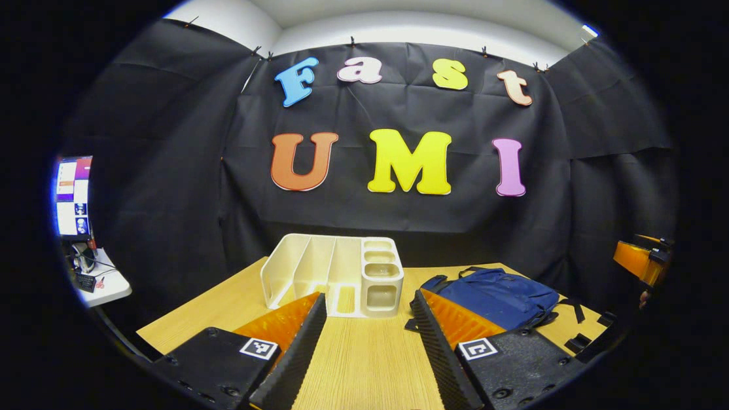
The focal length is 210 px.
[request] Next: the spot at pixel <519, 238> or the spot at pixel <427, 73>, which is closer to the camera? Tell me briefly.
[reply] The spot at pixel <519, 238>.
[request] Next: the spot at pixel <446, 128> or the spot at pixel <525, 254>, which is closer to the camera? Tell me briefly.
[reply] The spot at pixel <525, 254>.
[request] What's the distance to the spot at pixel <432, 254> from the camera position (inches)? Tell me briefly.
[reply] 32.3 inches or so.
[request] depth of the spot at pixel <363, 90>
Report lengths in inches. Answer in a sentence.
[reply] Its depth is about 32.8 inches.
